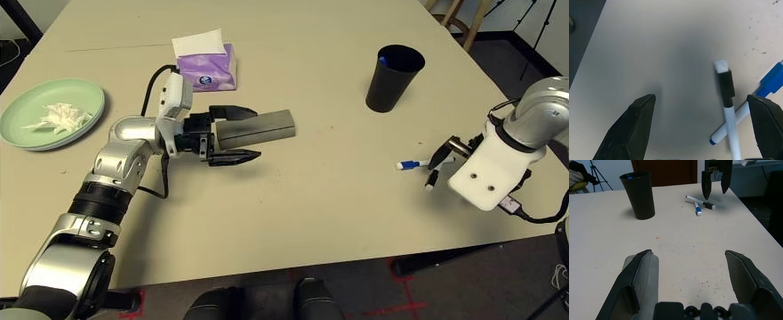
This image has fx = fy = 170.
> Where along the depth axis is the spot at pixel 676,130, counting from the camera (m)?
0.183 meters
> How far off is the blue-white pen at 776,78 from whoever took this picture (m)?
0.141 meters
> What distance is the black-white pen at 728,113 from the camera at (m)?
0.161 meters
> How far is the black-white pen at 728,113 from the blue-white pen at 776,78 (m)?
0.052 meters
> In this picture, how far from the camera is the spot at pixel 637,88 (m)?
0.161 meters
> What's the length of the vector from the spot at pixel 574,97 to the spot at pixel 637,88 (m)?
0.064 meters
